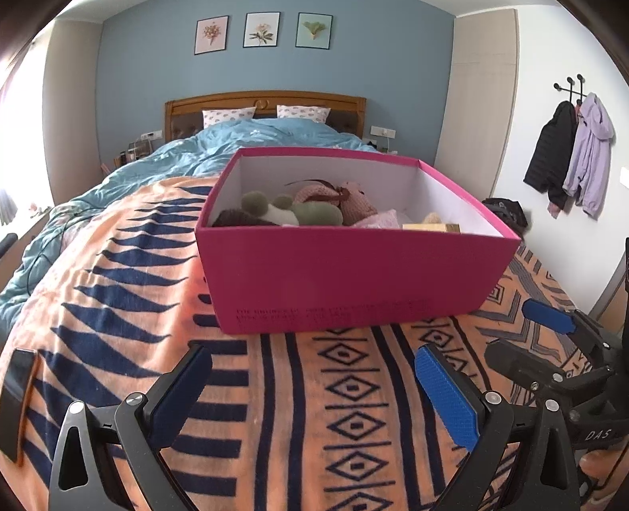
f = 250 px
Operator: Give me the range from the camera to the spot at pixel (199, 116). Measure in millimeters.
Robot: Estimated at 1738 millimeters.
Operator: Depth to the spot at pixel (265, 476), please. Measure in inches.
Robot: 4.2 inches or so.
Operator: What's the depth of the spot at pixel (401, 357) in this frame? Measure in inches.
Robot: The camera is 7.7 inches from the spot at pixel (401, 357).
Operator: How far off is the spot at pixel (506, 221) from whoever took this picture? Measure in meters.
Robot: Maybe 1.214 meters.
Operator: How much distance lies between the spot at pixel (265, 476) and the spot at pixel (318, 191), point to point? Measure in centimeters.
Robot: It's about 30.6 centimeters.
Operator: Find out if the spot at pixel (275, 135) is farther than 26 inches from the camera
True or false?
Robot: true
